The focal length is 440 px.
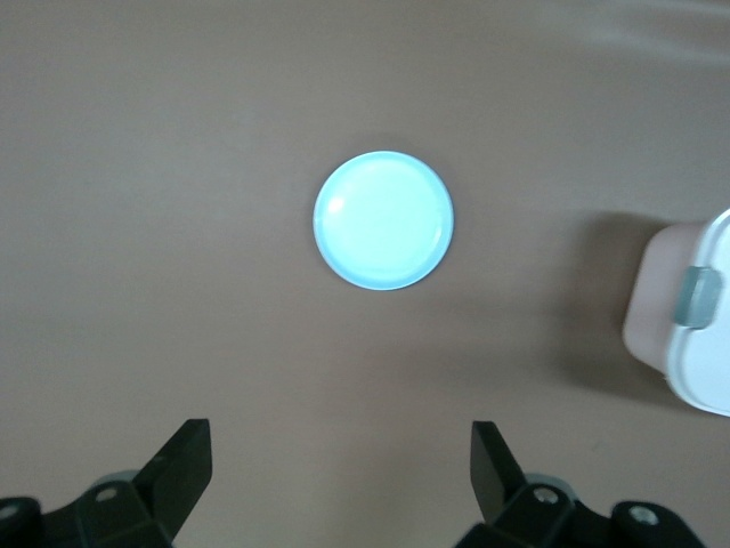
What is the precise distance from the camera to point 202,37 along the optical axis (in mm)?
589

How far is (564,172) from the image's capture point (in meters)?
0.609

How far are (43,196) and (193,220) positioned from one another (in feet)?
0.690

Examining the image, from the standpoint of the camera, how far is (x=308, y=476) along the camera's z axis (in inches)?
25.61

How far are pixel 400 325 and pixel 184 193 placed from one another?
0.354 meters

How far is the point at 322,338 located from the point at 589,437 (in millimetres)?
419

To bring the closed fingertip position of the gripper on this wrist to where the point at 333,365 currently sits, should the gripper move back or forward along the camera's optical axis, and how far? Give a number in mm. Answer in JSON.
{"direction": "forward", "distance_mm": 470}

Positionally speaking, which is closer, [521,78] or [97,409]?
[521,78]

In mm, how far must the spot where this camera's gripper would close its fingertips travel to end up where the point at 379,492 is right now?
553

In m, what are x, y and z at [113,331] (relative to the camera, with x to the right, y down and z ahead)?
(-0.365, 0.075, 0.628)

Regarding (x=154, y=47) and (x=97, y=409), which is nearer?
(x=154, y=47)

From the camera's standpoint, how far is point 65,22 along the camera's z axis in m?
0.587

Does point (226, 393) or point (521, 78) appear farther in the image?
point (226, 393)

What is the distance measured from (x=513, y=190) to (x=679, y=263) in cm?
21.7

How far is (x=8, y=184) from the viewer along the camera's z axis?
1.992ft

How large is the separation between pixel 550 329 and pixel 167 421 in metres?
0.571

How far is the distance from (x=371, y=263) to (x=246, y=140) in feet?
0.782

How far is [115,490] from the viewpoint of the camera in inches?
4.27

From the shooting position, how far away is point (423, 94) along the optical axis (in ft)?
1.961

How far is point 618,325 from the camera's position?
0.630 meters

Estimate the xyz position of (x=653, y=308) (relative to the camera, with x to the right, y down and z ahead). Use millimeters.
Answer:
(357, 38, 550)

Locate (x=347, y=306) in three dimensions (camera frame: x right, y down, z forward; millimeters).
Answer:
(-30, 39, 626)

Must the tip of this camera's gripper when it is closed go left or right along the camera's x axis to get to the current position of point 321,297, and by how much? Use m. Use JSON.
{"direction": "left", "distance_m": 0.057}

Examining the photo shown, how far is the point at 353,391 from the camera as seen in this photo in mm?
638

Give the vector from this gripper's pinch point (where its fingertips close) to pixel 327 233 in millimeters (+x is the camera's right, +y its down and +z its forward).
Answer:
(-46, -124, 444)
